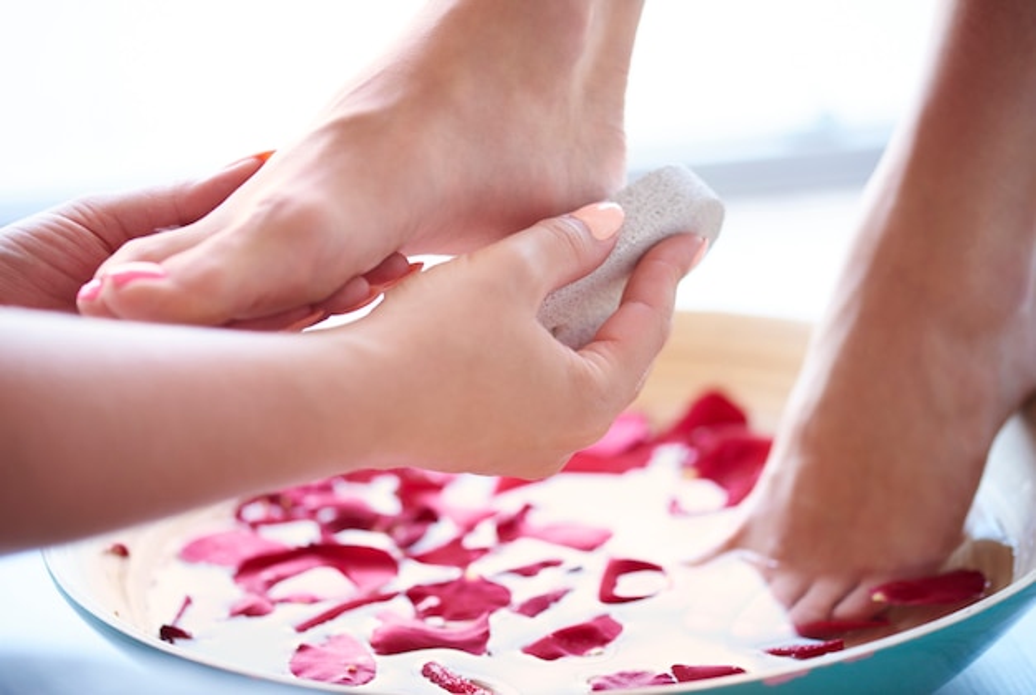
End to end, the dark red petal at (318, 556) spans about 6 cm.
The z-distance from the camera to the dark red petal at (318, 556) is 72 cm.
